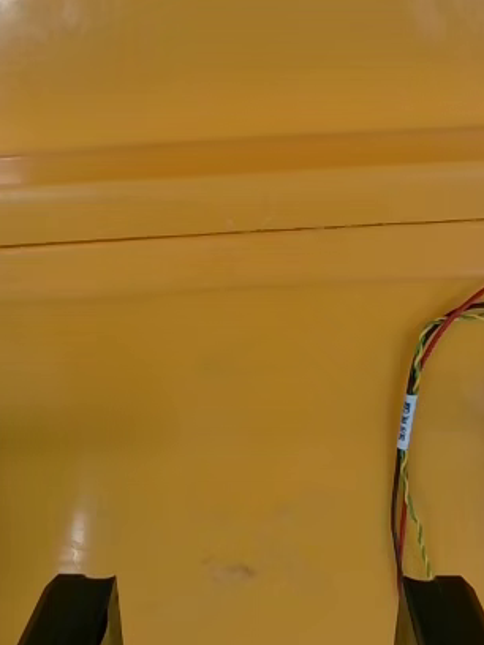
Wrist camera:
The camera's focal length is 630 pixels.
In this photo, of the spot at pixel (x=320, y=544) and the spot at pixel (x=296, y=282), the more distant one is the spot at pixel (x=320, y=544).
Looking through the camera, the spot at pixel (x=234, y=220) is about 16 cm away.
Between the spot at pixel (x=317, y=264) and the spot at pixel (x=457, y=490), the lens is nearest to the spot at pixel (x=317, y=264).
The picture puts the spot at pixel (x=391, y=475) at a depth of 26 cm.
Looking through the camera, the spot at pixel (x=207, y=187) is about 16 cm away.
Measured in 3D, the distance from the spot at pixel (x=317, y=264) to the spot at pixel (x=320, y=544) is 15 cm.
